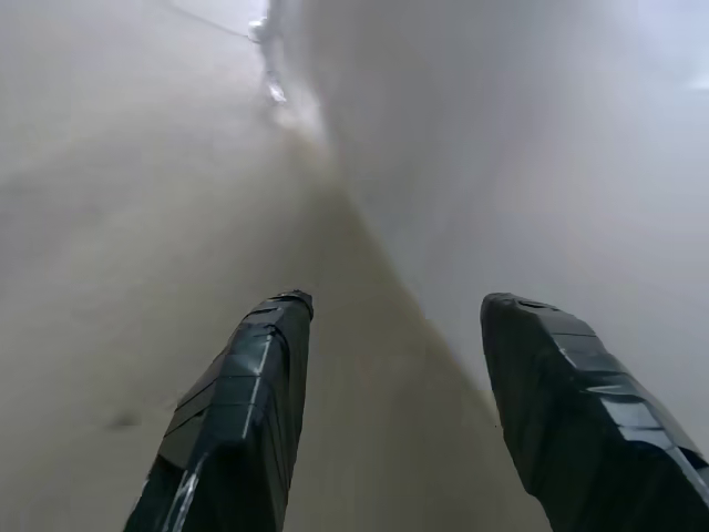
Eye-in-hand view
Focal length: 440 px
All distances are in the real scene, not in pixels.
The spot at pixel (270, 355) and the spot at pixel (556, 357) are 0.044 meters apart.
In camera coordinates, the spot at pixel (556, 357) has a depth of 0.066 meters.
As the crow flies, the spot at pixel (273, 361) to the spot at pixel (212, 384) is 0.009 meters.
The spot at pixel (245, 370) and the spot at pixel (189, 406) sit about 0.009 meters from each other.
